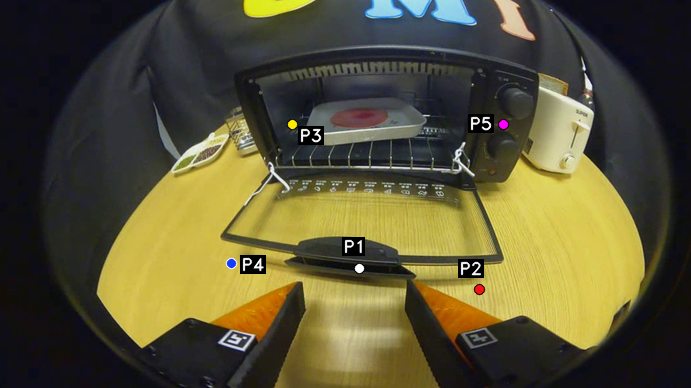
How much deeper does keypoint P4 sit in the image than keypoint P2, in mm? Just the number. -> 52
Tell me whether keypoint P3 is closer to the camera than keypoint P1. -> Nope
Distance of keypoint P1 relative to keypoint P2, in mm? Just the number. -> 115
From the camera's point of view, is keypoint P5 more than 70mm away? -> Yep
